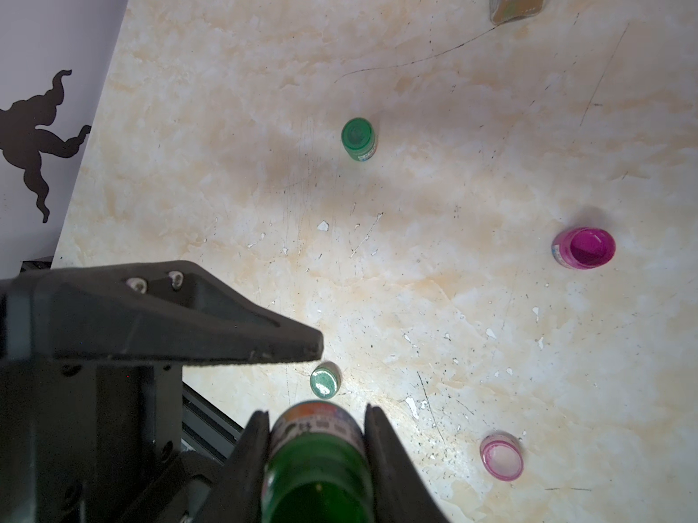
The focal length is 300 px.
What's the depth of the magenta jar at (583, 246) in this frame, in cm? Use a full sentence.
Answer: The range from the camera to the magenta jar at (583, 246) is 24.8 cm.
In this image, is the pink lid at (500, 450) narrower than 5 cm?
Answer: Yes.
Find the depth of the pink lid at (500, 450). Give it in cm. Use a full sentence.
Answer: The pink lid at (500, 450) is at a depth of 27.8 cm.
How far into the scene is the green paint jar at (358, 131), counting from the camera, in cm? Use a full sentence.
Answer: In this image, the depth of the green paint jar at (358, 131) is roughly 30.7 cm.
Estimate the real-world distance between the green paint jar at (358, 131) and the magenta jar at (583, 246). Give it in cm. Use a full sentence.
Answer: As the crow flies, the green paint jar at (358, 131) to the magenta jar at (583, 246) is 21.9 cm.
